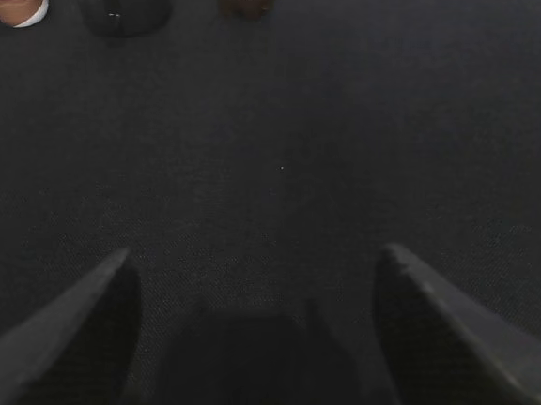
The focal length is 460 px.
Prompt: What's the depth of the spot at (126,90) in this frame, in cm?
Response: 31.4

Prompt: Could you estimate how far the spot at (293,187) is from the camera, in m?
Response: 0.268

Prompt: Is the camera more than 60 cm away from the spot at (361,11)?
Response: Nope

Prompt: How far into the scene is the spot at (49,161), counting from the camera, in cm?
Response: 28.2

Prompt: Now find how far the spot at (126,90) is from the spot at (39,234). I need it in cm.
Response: 11.6

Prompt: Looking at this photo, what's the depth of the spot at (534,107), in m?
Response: 0.295

